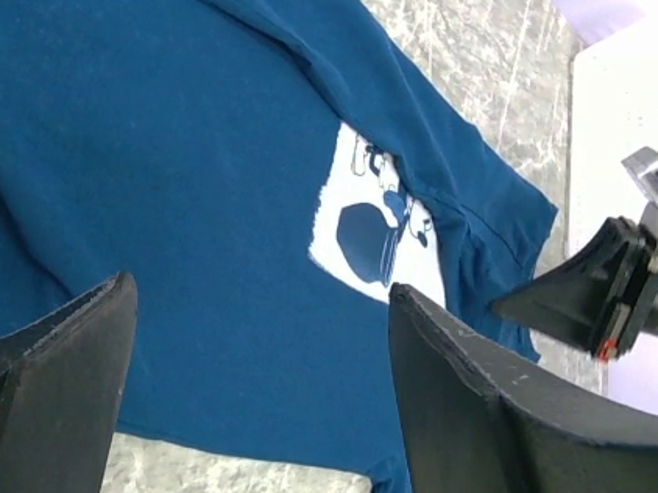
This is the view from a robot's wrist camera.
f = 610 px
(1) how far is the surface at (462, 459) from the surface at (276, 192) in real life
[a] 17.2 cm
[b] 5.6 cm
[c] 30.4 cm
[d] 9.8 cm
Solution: [c] 30.4 cm
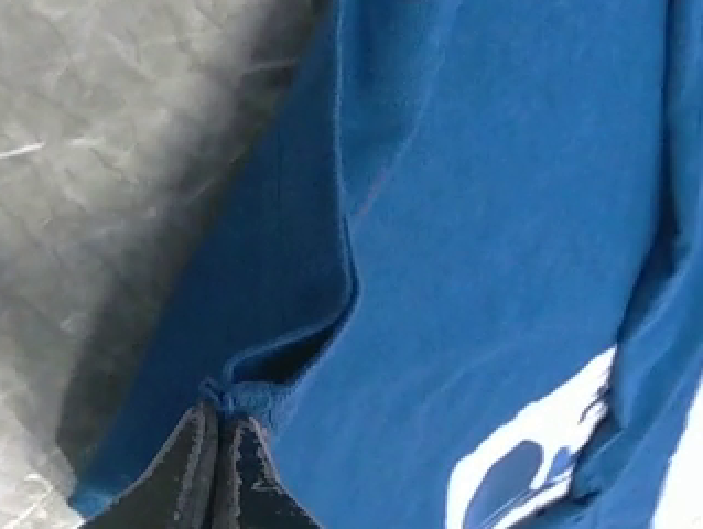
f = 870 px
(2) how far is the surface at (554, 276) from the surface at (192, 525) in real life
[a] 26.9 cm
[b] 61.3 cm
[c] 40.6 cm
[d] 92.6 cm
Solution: [a] 26.9 cm
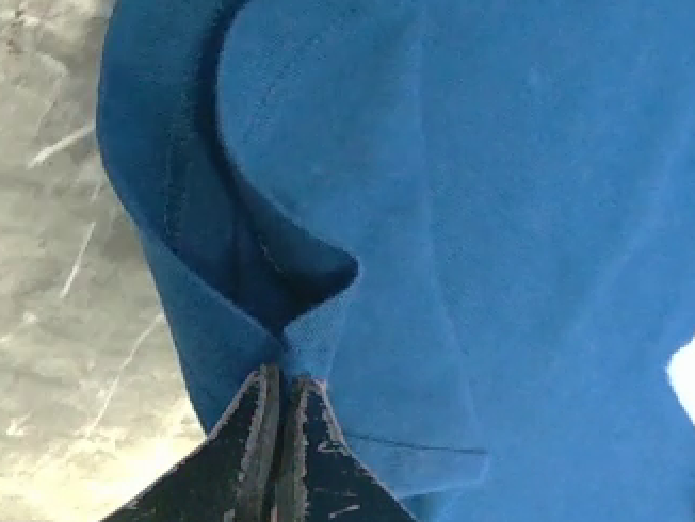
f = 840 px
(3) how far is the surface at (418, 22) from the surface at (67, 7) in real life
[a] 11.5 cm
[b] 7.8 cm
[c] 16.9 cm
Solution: [b] 7.8 cm
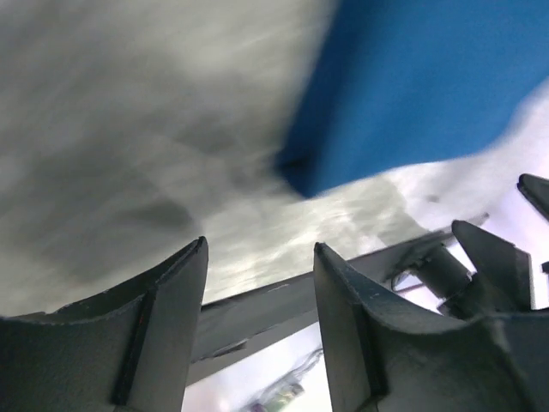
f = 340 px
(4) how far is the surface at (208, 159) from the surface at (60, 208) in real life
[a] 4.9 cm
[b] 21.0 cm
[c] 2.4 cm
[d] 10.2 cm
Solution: [a] 4.9 cm
